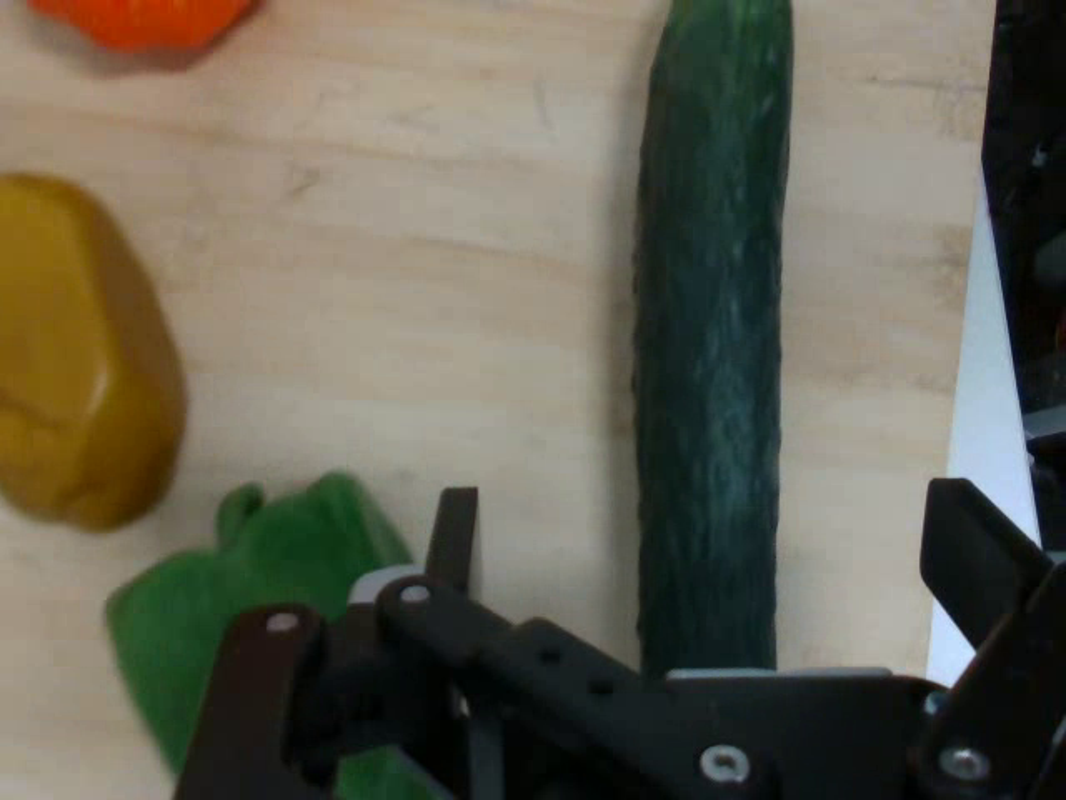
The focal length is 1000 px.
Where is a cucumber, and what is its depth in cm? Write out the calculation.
Location: (720, 95)
Edges: (634, 335), (779, 339)
Apparent span = √((779 - 634)² + (339 - 335)²) = 145 px
Real span ≈ 3.6 cm
Depth = focal length × real span / apparent span = 1000 × 3.6 / 145 = 24.8 cm
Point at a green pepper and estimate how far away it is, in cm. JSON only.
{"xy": [297, 549], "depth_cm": 23.5}
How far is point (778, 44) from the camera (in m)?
0.26
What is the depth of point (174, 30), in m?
0.29
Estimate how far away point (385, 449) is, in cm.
27.9
